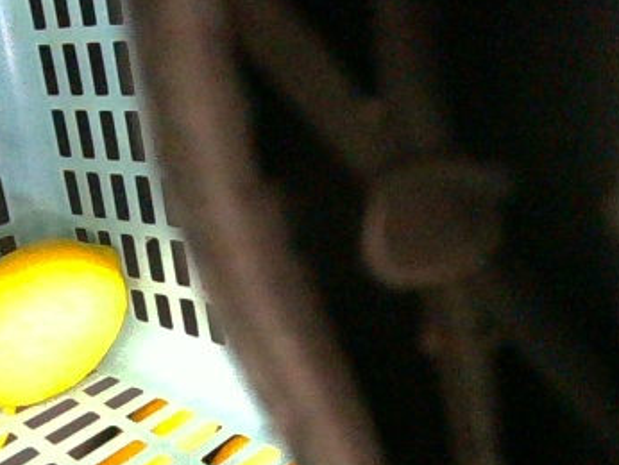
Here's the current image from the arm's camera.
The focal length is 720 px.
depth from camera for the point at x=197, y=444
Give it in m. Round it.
About 0.28 m.
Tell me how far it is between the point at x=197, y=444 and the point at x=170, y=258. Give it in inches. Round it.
About 3 in.
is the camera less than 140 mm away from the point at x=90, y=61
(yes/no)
No.
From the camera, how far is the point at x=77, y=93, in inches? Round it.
About 12 in.
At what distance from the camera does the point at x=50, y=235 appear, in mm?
About 342 mm.
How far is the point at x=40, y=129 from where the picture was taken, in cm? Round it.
About 32 cm.
